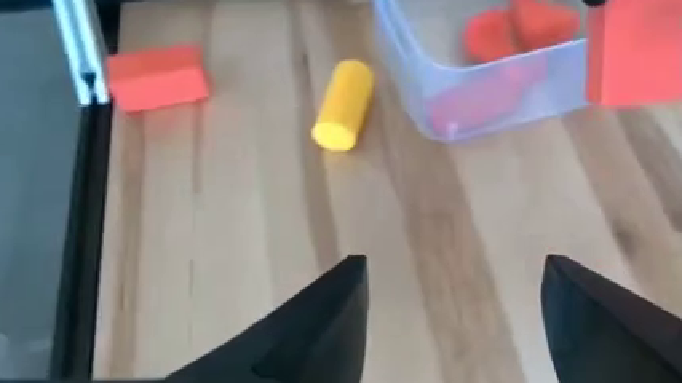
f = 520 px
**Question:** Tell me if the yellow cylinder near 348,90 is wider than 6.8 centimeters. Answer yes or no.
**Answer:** No

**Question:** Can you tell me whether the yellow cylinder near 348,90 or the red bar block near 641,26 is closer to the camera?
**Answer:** The red bar block

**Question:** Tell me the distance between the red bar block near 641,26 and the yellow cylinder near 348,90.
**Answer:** 23.0 centimeters

